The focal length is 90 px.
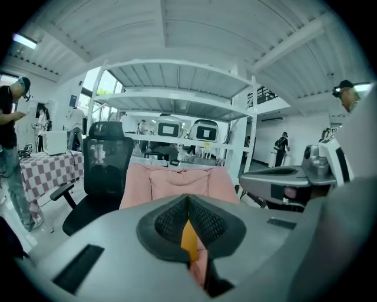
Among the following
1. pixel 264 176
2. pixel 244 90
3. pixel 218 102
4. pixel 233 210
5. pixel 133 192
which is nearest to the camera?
pixel 233 210

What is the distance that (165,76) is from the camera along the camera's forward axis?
944 millimetres

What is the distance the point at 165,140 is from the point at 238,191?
1.14 m

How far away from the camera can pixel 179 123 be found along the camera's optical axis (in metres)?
0.95

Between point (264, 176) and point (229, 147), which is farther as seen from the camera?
point (229, 147)

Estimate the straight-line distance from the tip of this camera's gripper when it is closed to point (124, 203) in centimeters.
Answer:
37.9

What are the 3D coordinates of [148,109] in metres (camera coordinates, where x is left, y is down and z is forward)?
(0.596, -0.632, 1.204)

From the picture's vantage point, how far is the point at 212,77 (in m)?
0.89

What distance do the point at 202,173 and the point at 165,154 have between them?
1098 millimetres

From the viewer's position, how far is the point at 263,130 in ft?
12.83

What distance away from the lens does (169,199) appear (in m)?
0.09

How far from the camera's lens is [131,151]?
71.7cm

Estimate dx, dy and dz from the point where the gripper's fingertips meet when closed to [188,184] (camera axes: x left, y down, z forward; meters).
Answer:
(0.003, 0.139, 0.383)

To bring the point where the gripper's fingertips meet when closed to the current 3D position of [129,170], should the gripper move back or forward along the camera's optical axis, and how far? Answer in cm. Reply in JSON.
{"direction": "forward", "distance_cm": 29.2}

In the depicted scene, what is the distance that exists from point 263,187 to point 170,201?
11.3cm

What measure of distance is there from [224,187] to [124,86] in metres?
1.93

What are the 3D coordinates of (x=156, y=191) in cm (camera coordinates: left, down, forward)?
(16.8, 21.0, 43.9)

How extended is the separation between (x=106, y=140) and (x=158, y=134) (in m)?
0.52

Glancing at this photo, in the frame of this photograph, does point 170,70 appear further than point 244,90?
No

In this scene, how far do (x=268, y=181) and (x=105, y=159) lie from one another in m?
0.98

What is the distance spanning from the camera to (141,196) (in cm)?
37.3

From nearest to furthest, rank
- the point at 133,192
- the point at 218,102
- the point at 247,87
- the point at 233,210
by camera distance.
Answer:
the point at 233,210, the point at 133,192, the point at 218,102, the point at 247,87

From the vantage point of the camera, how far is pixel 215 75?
83.4 centimetres

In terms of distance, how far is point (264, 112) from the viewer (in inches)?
120.23

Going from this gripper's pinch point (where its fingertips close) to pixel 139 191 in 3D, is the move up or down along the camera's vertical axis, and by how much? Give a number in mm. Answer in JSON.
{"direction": "down", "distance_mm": 135}

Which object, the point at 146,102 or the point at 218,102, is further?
the point at 146,102

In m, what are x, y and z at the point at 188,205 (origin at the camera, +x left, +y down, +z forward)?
(-0.001, 0.068, 0.102)
